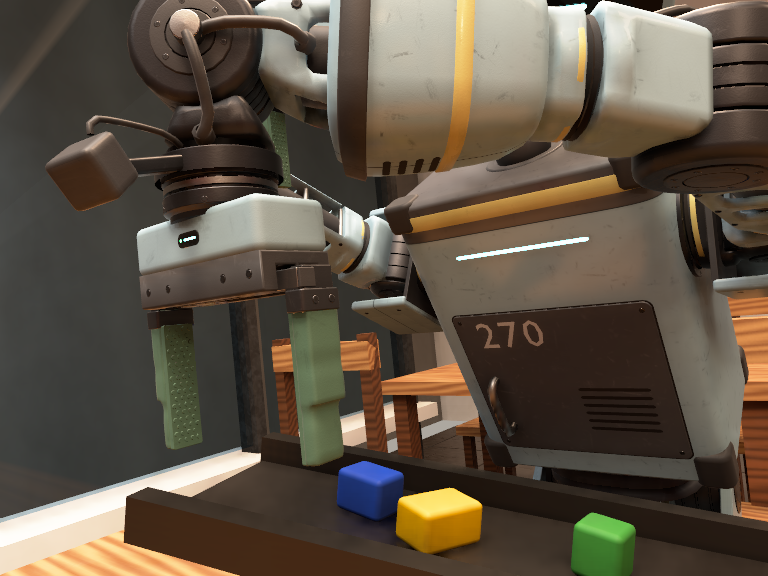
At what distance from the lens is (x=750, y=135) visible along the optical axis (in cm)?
31.9

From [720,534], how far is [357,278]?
23.63 inches

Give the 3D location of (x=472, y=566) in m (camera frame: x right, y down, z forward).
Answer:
(0.044, 0.140, 0.295)

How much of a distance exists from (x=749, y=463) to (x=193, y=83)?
1588mm

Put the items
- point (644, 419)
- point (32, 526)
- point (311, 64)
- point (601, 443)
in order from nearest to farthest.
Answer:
point (311, 64) < point (644, 419) < point (601, 443) < point (32, 526)

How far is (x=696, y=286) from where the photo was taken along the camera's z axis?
66.9 cm

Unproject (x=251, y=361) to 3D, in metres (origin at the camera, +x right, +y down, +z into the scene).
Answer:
(-0.532, 0.295, 2.355)

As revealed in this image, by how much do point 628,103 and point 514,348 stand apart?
51.4 centimetres

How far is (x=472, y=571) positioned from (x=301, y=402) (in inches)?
4.71

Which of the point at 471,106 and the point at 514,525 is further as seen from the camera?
the point at 514,525

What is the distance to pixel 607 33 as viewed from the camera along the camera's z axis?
304 millimetres

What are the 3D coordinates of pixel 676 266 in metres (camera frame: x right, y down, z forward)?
(0.315, -0.023, 0.631)

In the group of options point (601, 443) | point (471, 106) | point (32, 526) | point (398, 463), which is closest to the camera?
point (471, 106)

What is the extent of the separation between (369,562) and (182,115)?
24.7 centimetres

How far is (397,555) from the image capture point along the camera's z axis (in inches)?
11.85

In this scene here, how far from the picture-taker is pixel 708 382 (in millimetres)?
688

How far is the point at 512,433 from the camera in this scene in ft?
2.771

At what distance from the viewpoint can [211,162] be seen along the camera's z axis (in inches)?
11.66

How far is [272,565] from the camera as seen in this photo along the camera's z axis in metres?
0.317

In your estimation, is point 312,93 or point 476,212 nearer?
point 312,93

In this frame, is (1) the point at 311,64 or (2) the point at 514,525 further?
(2) the point at 514,525

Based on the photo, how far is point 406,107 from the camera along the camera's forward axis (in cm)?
28.5

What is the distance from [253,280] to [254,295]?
2.7 centimetres
